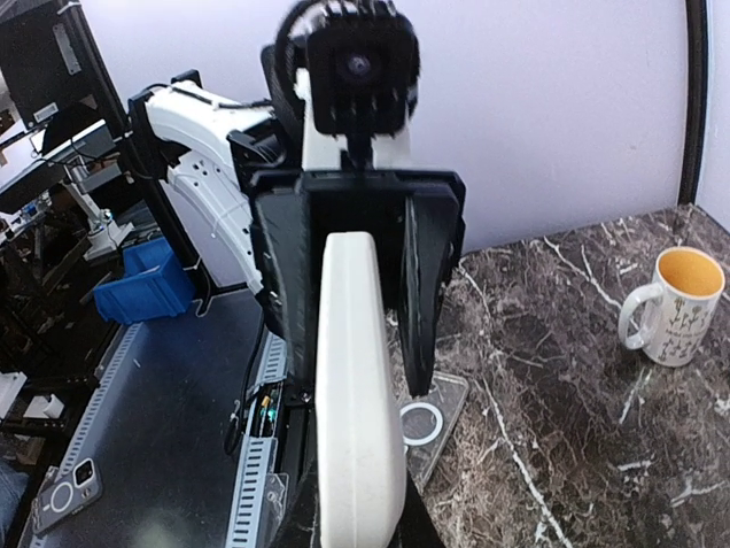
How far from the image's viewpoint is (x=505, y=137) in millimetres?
587

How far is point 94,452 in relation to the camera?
1.601ft

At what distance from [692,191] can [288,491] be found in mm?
888

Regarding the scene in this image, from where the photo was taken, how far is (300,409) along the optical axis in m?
0.49

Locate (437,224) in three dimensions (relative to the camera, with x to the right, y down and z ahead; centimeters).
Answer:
(2.8, -1.9, 15.0)

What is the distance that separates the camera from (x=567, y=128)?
0.57m

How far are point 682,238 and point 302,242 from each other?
2.267 feet

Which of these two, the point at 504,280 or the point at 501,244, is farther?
the point at 501,244

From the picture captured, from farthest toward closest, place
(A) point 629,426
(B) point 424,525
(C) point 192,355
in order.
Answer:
1. (C) point 192,355
2. (A) point 629,426
3. (B) point 424,525

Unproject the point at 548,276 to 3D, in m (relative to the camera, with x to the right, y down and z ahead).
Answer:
(0.280, 0.003, 0.558)

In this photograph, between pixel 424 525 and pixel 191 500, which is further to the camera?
pixel 191 500

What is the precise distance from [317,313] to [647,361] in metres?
0.46

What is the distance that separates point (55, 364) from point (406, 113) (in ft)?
9.77

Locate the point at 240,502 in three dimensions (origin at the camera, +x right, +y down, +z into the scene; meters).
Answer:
(-0.143, 0.266, 0.389)

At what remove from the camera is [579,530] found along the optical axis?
0.915 ft

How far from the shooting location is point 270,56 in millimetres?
213

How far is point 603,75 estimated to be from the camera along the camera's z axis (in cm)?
51.6

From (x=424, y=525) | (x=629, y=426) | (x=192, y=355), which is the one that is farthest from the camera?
(x=192, y=355)

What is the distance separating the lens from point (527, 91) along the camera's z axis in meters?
0.54

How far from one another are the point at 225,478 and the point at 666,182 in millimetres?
919

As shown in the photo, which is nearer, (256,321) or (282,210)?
(282,210)

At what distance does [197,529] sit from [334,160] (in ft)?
1.45

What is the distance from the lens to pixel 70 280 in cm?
313.0
